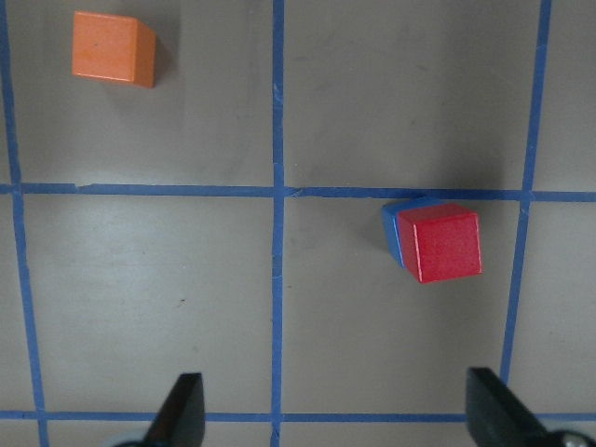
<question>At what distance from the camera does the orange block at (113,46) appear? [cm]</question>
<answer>I'd estimate 33.2 cm.</answer>
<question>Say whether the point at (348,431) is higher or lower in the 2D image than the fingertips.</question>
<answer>The point at (348,431) is lower in the 2D image.</answer>
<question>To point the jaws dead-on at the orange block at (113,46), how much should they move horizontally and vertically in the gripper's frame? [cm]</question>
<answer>15.7 cm to the left and 17.7 cm up.</answer>
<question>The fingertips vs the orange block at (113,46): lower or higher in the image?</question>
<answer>In the image, the fingertips appear lower than the orange block at (113,46).</answer>
